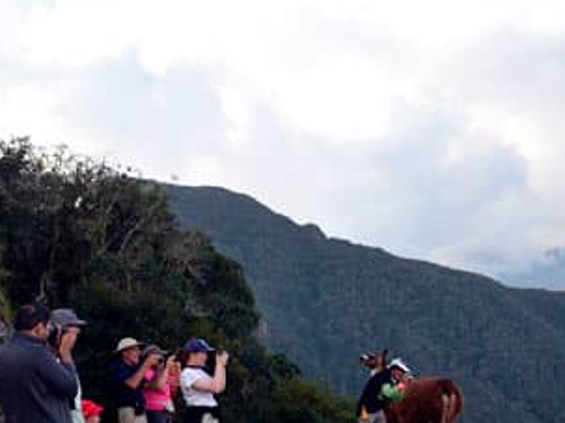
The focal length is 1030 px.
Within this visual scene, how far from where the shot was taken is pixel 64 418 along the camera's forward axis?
33.1 ft

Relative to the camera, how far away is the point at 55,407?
10.0m

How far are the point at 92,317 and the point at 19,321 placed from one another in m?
30.6

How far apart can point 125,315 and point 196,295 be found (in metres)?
15.0

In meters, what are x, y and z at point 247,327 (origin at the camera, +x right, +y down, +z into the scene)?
(-1.86, 6.27, 56.08)

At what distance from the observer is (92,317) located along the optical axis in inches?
1587

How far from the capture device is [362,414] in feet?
64.4

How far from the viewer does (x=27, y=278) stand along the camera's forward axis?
152 feet

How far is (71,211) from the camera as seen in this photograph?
48.8m

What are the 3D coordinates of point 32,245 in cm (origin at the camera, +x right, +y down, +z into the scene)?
(-1054, 157, 4654)

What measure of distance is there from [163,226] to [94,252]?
6.28 meters

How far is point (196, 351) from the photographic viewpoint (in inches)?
616

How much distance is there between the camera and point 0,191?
4665cm

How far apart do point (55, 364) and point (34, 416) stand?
21.4 inches

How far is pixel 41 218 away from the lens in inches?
1860

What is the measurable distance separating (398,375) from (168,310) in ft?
79.1

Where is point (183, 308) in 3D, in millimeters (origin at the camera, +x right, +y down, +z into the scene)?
(-4309, 4373, 46789)
